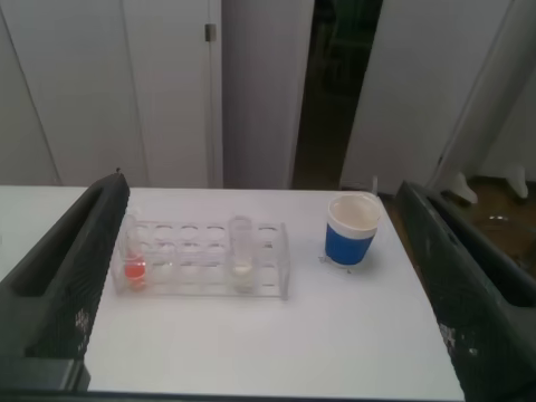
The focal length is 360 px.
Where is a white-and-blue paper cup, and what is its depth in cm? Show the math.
Location: (354, 210)
Edges: (349, 264), (356, 193)
Span in the image = sqrt((356 - 349)^2 + (264 - 193)^2) = 71 px
Actual span ≈ 10.4 cm
Depth = focal length * actual span / span in the image = 360 * 10.4 / 71 = 52.7 cm
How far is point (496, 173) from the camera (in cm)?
180.4
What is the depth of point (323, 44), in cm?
263.7
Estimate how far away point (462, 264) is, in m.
0.09
